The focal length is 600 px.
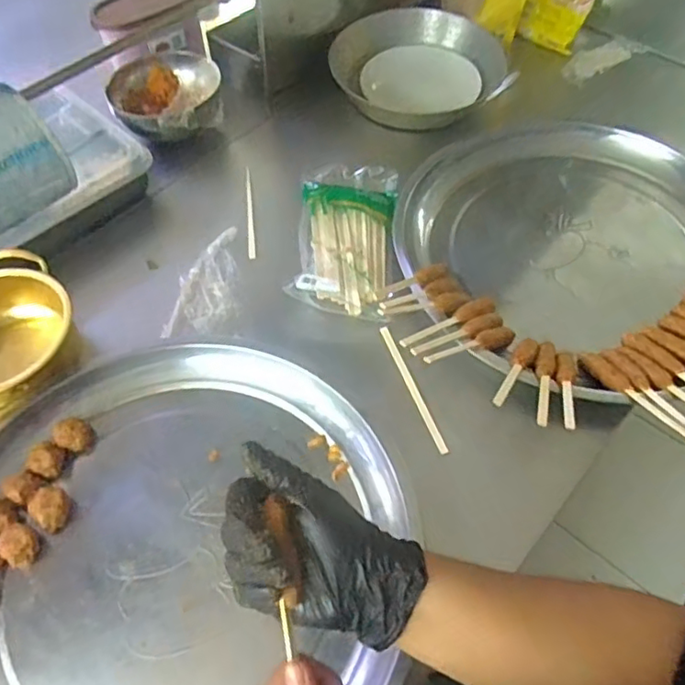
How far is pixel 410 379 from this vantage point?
710 millimetres

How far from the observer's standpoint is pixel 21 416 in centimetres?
65.1

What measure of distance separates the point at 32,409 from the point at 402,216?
1.684ft

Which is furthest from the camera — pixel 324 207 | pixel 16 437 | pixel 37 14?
pixel 37 14

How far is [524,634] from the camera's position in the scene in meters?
0.38

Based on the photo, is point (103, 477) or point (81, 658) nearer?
point (81, 658)

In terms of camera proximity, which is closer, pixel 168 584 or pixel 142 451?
pixel 168 584

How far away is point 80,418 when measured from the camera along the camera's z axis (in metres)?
0.68

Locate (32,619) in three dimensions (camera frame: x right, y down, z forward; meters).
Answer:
(-0.297, 0.265, 0.571)

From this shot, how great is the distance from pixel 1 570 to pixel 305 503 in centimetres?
40.4

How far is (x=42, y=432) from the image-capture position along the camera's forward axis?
0.66m

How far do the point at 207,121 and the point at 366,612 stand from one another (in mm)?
784

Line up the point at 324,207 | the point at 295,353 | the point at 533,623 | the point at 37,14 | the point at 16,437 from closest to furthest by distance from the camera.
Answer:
the point at 533,623 < the point at 16,437 < the point at 295,353 < the point at 324,207 < the point at 37,14

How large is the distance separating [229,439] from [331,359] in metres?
0.18

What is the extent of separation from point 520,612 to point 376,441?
10.37 inches

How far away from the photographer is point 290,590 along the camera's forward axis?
37.0 cm

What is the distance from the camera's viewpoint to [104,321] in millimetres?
757

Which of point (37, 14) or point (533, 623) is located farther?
point (37, 14)

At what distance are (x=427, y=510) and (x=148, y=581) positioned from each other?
28.6cm

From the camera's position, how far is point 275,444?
2.207ft

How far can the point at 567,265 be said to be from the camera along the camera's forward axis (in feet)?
2.75

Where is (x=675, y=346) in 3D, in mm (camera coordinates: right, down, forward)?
(391, 5, 700)

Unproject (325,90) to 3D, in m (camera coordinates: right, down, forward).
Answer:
(-0.028, -0.409, 0.967)
